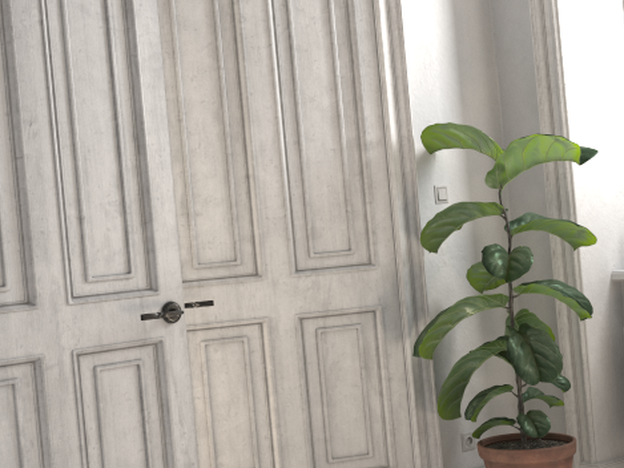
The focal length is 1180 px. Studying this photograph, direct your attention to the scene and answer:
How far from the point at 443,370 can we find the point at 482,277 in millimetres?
433

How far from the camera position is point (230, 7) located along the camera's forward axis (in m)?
4.82

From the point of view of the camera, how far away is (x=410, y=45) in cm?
510

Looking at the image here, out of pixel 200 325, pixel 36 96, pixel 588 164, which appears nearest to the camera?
pixel 36 96

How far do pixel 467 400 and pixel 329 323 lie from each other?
76cm

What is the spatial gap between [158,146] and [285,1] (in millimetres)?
1000

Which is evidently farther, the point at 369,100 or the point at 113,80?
the point at 369,100

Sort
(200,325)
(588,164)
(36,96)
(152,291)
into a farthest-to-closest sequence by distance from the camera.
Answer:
(588,164)
(200,325)
(152,291)
(36,96)

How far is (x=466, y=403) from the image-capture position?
5.19 m

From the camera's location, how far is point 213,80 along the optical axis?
4.80 meters

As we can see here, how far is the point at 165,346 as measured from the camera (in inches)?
166

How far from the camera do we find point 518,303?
5435 mm

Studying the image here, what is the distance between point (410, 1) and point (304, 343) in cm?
153

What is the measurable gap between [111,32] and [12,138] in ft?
1.84

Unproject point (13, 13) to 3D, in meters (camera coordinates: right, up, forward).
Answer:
(-1.00, 0.74, 3.92)

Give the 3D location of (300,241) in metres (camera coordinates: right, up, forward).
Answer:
(-0.05, -0.03, 4.89)

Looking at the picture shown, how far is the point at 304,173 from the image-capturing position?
16.0 ft

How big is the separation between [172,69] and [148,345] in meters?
1.19

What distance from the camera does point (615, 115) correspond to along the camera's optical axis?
5.38m

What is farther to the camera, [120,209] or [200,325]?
[200,325]

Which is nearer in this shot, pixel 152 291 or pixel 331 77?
pixel 152 291

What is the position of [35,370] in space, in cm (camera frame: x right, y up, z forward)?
(-93, -46, 391)

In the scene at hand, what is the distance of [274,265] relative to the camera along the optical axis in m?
4.83
